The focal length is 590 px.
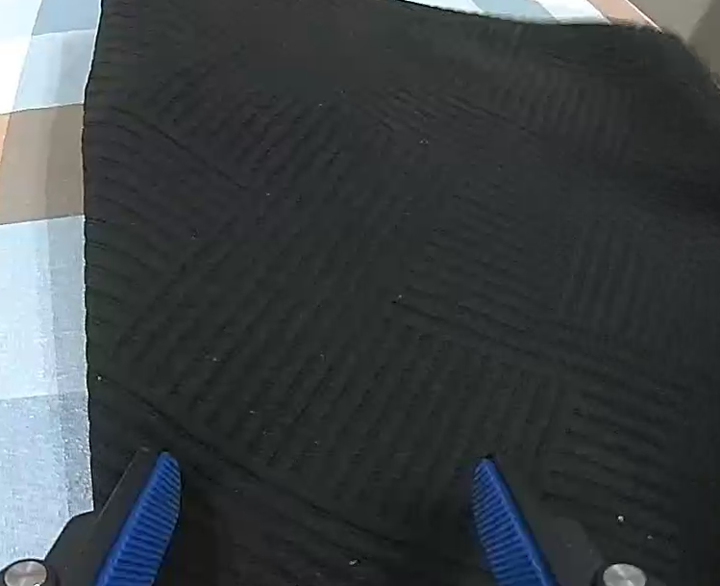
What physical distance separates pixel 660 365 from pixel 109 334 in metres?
0.162

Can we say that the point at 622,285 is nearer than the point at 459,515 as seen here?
No

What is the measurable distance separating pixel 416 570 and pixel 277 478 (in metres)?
0.037

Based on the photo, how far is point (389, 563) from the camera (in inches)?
4.69

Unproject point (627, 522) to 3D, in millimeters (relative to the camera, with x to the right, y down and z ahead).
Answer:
(72, 60, 139)

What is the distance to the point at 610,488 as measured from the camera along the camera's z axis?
14.4 centimetres

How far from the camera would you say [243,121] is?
194mm

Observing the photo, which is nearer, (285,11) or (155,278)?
(155,278)

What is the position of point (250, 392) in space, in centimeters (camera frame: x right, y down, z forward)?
(-2.6, 2.3, 13.6)

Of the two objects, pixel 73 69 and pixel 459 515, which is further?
pixel 73 69

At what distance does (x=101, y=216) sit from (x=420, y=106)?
13.6cm

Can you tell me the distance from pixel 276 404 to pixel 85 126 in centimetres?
12.0

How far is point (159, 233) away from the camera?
0.513ft

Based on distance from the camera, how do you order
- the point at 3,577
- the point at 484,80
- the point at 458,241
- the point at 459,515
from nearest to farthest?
1. the point at 3,577
2. the point at 459,515
3. the point at 458,241
4. the point at 484,80

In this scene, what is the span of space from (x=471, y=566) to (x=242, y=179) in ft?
0.415

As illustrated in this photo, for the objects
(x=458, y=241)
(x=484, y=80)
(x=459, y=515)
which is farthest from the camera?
(x=484, y=80)

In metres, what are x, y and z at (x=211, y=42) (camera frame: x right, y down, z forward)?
(-0.060, -0.103, 0.222)

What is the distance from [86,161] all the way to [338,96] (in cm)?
9.9

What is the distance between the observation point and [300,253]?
166mm

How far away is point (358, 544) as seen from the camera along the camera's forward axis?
12.0 cm

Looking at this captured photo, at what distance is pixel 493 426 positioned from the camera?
147 mm

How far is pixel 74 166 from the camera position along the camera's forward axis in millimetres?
209

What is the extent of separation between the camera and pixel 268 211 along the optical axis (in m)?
0.172
